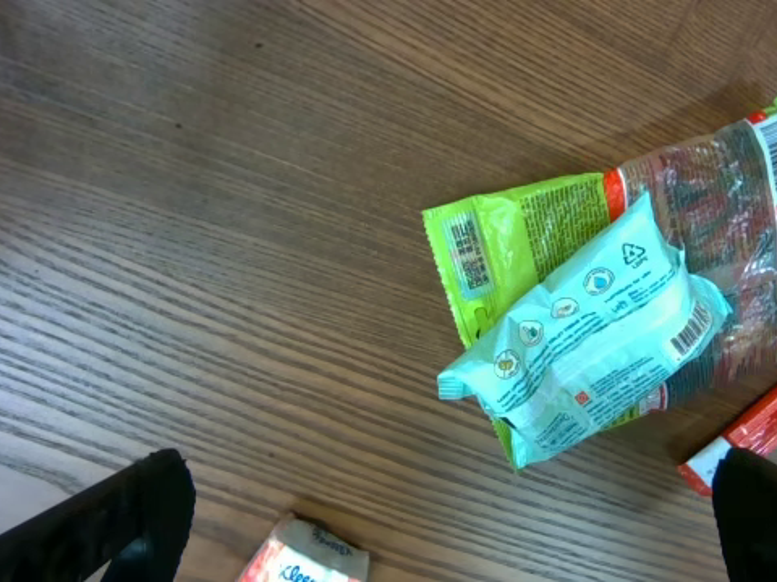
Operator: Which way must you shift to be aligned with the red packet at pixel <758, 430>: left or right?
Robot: With the gripper as reference, the red packet at pixel <758, 430> sits to the right.
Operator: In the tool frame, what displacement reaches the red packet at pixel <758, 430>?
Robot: The hand-frame displacement from the fingertips to the red packet at pixel <758, 430> is 16.8 cm right, 12.4 cm down and 15.6 cm forward.
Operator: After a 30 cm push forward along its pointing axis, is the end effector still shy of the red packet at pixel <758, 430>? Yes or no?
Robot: no
